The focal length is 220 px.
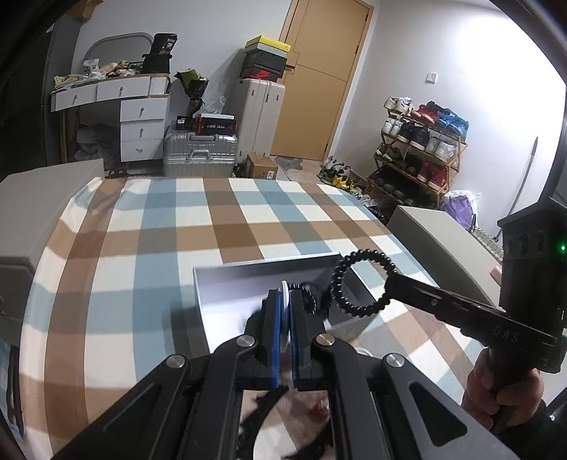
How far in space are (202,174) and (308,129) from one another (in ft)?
4.542

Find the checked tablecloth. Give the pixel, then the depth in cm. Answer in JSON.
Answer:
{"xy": [211, 226], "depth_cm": 36.6}

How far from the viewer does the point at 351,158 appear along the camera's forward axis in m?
2.278

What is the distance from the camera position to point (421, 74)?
1322mm

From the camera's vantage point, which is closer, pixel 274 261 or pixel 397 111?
pixel 274 261

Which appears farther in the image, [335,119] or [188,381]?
[335,119]

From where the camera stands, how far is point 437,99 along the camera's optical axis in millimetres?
1266

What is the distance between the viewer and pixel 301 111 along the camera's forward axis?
207.5 centimetres

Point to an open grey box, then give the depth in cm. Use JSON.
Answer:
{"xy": [247, 274], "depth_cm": 23.7}

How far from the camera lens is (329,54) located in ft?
5.699

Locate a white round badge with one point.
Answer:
(282, 321)

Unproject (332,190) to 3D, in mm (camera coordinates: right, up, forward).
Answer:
(142, 116, 637)

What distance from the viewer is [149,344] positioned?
7.07 inches

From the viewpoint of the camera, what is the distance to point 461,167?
118.0 centimetres

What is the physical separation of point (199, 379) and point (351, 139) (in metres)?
2.540

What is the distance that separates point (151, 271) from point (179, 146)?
119.0 centimetres

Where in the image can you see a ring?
(360,282)

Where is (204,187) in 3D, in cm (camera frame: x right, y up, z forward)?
(-17.6, 9.7, 47.4)

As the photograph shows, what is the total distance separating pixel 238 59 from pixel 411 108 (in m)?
1.469

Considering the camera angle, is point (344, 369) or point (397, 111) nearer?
point (344, 369)

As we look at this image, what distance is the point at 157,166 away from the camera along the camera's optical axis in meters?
1.439
